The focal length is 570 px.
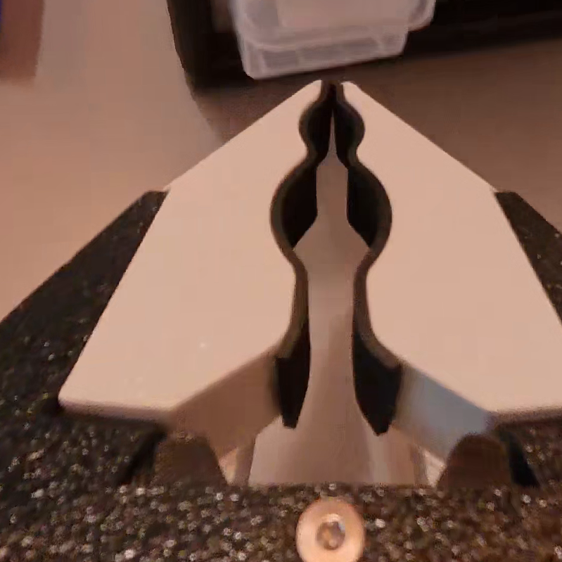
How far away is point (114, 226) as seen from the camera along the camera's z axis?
0.093 meters

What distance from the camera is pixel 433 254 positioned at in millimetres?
84

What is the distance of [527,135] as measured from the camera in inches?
9.28

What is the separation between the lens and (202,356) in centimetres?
7.5

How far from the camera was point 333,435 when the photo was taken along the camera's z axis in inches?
7.43
